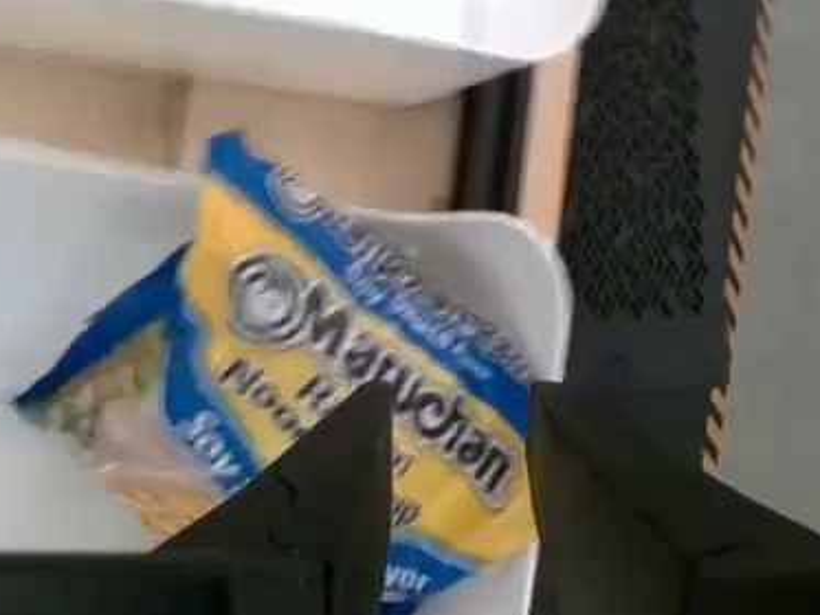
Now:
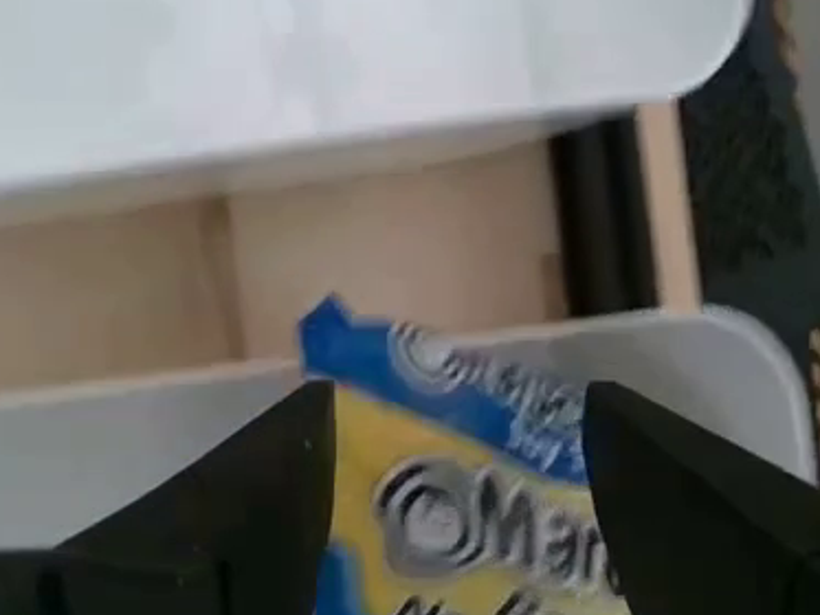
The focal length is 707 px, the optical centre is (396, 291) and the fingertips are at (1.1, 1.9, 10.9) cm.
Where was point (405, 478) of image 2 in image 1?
[255, 261]
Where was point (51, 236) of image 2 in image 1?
[43, 61]
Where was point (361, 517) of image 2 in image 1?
[216, 287]
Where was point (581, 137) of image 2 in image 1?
[485, 101]
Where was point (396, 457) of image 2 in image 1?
[253, 245]
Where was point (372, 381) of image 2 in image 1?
[251, 192]
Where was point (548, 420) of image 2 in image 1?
[381, 277]
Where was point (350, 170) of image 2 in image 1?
[297, 77]
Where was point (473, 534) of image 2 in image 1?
[295, 318]
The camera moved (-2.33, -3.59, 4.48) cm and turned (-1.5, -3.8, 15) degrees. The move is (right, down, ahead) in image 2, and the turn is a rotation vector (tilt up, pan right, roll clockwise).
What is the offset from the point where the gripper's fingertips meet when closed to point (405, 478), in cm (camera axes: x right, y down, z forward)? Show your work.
In image 1: (255, 261)
Lens distortion: small
Corrected for the turn = (255, 261) rotated by (1.5, 3.8, -15) degrees = (297, 274)
Parallax in y = 274 - 478 = -204 px
Pixels from centre = 274 - 291 = -17 px
Depth = (focal length * move down - pixels from centre * move ahead) / parallax = (707 * (-3.59) - (-17) * 4.48) / (-204) = (-2538.13 - (-76.16)) / (-204) = -2461.97 / (-204) = 12.1 cm
Right of the camera = (x - centre x) * depth / focal length = (405 - 396) * 12.1 / 707 = 0.2 cm
Down from the camera = (y - centre y) * depth / focal length = (478 - 291) * 12.1 / 707 = 3.2 cm
From the fingertips = (right, down, depth) - fingertips = (0.2, 3.2, 12.1) - (1.1, 1.9, 10.9) = (-0.9, 1.3, 1.2) cm
Between the fingers? maybe
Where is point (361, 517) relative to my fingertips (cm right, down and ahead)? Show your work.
In image 1: (216, 287)
Lens distortion: small
Corrected for the turn = (216, 287) rotated by (1.5, 3.8, -15) degrees = (267, 309)
Parallax in y = 309 - 517 = -208 px
Pixels from centre = 309 - 291 = 18 px
Depth = (focal length * move down - pixels from centre * move ahead) / parallax = (707 * (-3.59) - 18 * 4.48) / (-208) = (-2538.13 - 80.64) / (-208) = -2618.77 / (-208) = 12.6 cm
Right of the camera = (x - centre x) * depth / focal length = (361 - 396) * 12.6 / 707 = -0.6 cm
Down from the camera = (y - centre y) * depth / focal length = (517 - 291) * 12.6 / 707 = 4.0 cm
From the fingertips = (right, down, depth) - fingertips = (-0.6, 4.0, 12.6) - (1.1, 1.9, 10.9) = (-1.7, 2.1, 1.7) cm
Between the fingers? no
